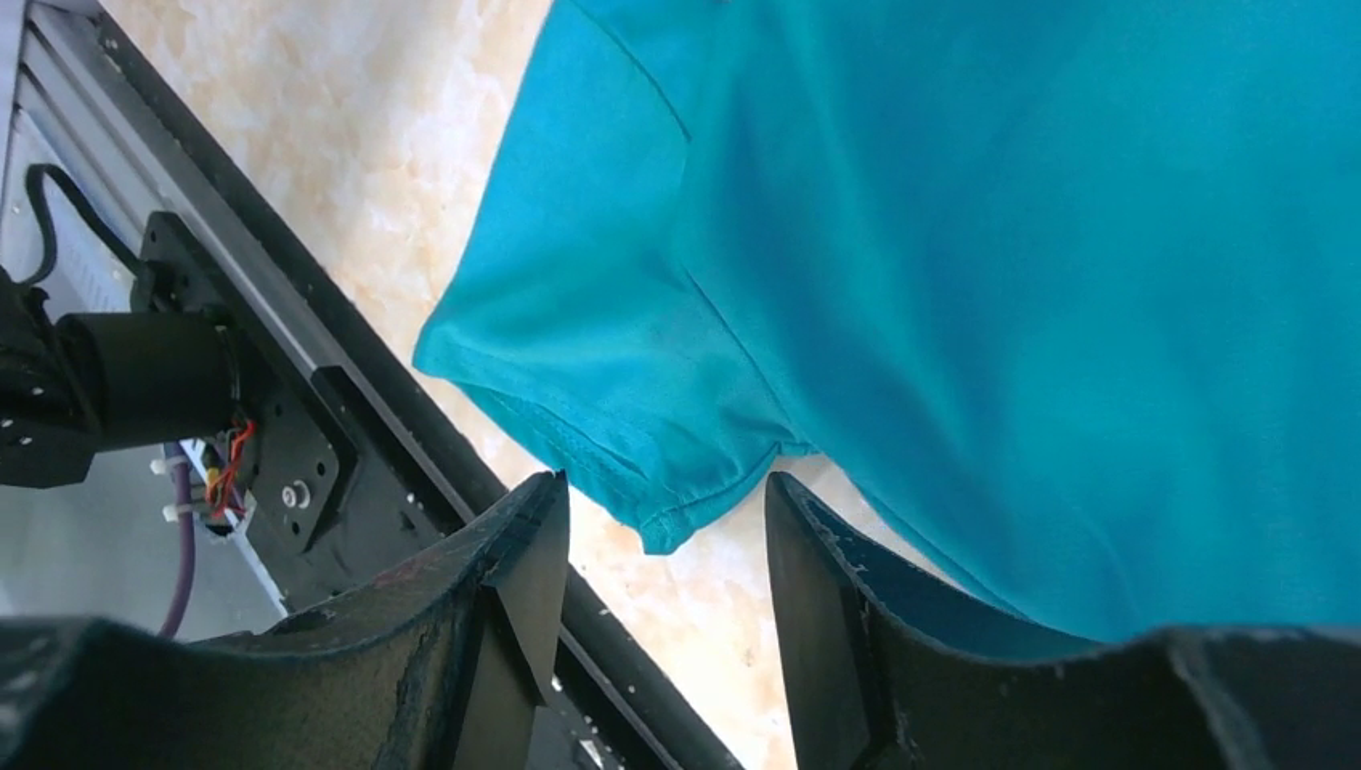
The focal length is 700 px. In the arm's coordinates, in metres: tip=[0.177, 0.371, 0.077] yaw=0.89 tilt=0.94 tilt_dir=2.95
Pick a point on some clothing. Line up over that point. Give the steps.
Clothing: pixel (933, 239)
Spot straight below the gripper: (771, 450)
Gap right in the picture ≈ 0.044 m
Gap up in the picture ≈ 0.056 m
Picture right, in the arm's axes = (cos(yaw), sin(yaw)) = (cos(0.89), sin(0.89)) = (0.629, 0.777)
Picture up, in the arm's axes = (-sin(yaw), cos(yaw)) = (-0.777, 0.629)
Move = gap right · picture right + gap up · picture up = 0.044 · (0.629, 0.777) + 0.056 · (-0.777, 0.629) = (-0.016, 0.069) m
Target = tip + move = (0.177, 0.371) + (-0.016, 0.069) = (0.161, 0.440) m
Distance to move = √((-0.016)² + 0.069²) = 0.071 m
Lined up before moving (within 0.02 m)? 0.071 ≥ 0.02, so no
